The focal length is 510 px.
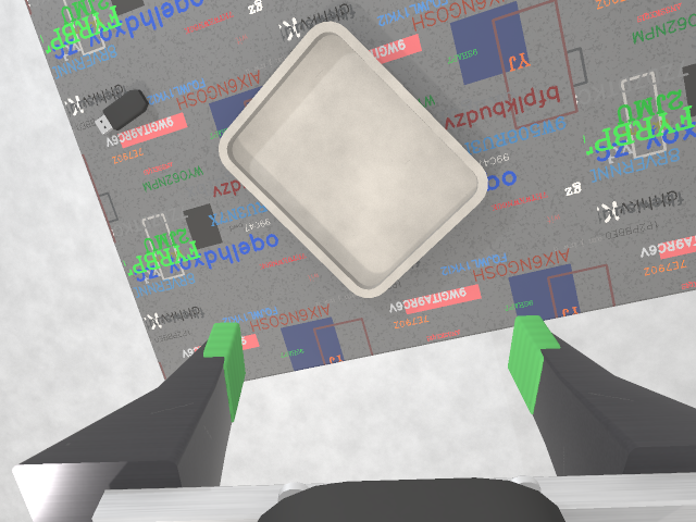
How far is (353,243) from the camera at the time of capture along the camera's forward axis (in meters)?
0.409

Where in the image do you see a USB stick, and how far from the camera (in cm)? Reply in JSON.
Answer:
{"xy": [122, 111], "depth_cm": 41.0}

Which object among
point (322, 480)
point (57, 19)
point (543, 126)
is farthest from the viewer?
point (322, 480)

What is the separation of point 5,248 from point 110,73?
39.78 inches

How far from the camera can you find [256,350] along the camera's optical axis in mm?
447

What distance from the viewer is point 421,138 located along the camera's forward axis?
38.2cm

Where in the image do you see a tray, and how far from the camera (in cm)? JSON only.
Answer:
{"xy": [351, 161], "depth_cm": 39.4}

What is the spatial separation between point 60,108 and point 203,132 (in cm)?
88.8

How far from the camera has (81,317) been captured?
121.2 centimetres

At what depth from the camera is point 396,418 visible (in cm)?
114.2

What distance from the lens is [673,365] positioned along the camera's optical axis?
1.020m

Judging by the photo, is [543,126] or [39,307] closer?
[543,126]

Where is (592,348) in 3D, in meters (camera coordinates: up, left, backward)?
(-0.179, -0.499, -1.038)

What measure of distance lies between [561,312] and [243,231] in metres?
0.265

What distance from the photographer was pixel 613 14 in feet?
1.140

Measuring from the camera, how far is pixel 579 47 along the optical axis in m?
0.355

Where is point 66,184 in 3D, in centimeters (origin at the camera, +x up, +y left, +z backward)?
(17.2, 63.2, -114.0)

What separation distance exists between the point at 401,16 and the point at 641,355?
0.934 m

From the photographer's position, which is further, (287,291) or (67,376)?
(67,376)
